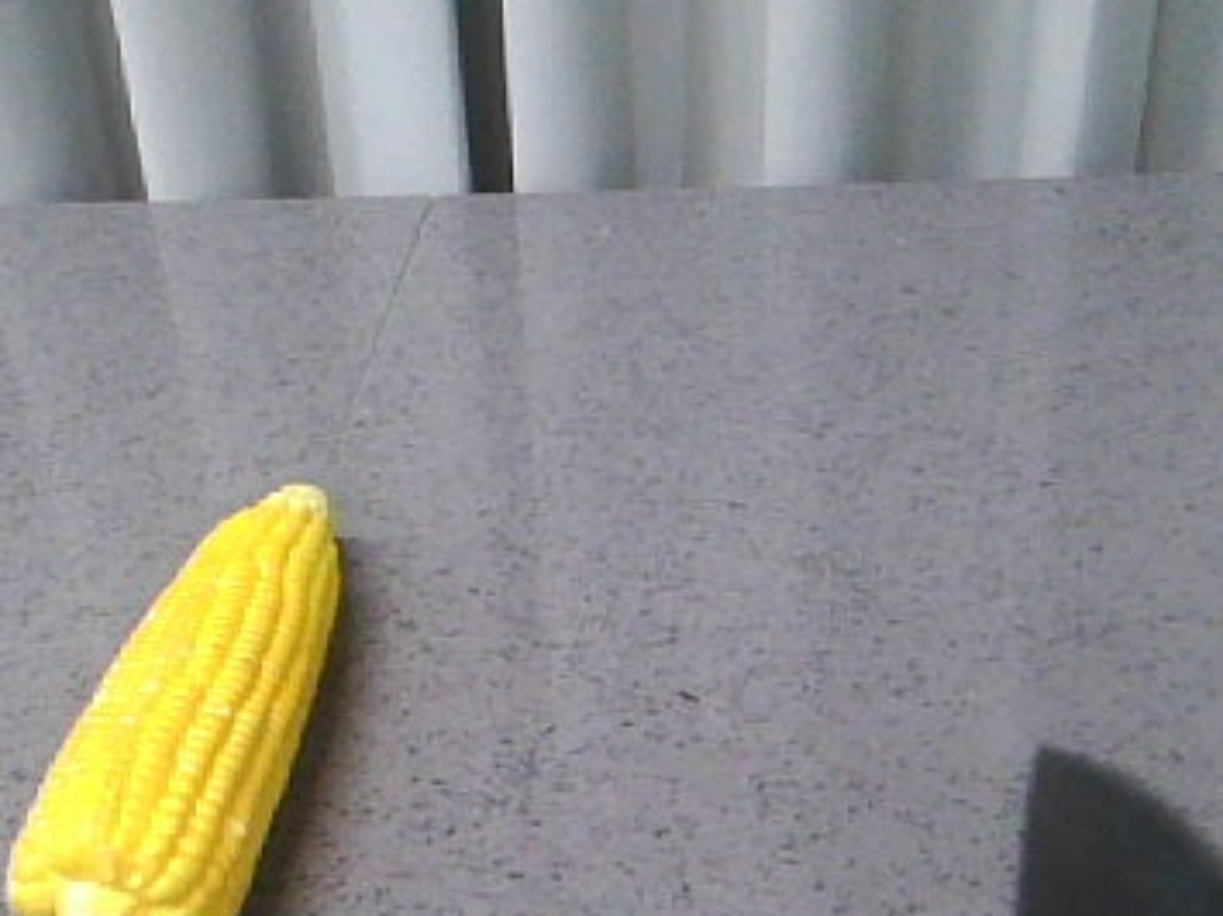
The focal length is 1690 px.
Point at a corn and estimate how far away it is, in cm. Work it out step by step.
Location: (139, 841)
Edges: (101, 688), (286, 772)
Size in the image = √((286 - 101)² + (772 - 688)²) = 203 px
Real size ≈ 4.7 cm
Depth = focal length × real size / size in the image = 1690 × 4.7 / 203 = 39.1 cm
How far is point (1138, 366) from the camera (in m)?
0.587
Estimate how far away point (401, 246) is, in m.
0.726
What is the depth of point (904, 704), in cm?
44.2
